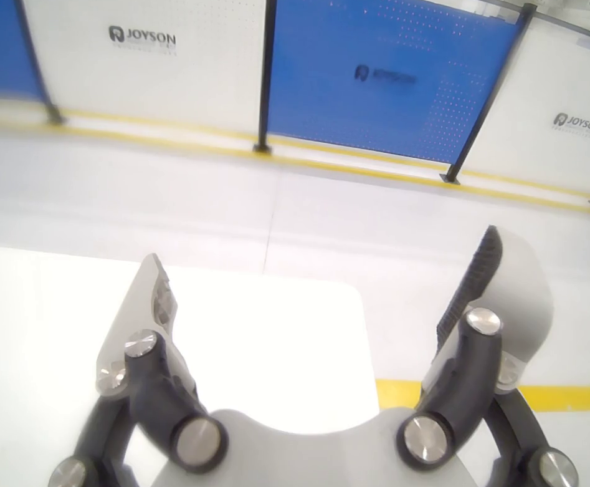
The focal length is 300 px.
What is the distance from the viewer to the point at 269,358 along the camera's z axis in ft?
1.278

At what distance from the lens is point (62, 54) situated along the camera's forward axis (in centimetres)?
188.0

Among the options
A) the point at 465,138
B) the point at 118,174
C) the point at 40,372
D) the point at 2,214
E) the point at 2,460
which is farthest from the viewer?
the point at 465,138

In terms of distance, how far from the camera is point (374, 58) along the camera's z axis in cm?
174.5

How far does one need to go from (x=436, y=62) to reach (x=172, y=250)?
185.4 cm

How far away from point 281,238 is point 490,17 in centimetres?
175.9

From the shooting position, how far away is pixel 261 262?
4.551 ft

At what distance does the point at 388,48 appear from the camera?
1.707 m

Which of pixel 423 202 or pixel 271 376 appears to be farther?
pixel 423 202

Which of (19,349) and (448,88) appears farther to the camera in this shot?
(448,88)

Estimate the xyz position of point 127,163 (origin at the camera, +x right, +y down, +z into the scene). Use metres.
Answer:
(-1.004, -0.476, 1.830)

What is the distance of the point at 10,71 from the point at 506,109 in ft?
11.003

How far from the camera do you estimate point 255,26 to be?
1.696 meters

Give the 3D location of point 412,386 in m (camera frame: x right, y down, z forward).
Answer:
(0.419, 0.520, 1.045)

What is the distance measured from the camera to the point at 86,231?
1426 mm

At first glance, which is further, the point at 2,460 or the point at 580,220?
the point at 580,220

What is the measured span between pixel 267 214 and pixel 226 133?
2.861 feet

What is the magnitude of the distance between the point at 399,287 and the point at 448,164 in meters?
1.335

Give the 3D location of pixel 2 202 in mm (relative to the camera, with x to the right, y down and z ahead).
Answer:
(-1466, -201, 1518)

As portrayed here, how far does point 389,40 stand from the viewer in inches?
66.12

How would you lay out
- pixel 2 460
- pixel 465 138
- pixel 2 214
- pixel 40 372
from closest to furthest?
pixel 2 460 < pixel 40 372 < pixel 2 214 < pixel 465 138

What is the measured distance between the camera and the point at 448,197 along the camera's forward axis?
1.965 meters

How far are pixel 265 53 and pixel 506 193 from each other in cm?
194.9
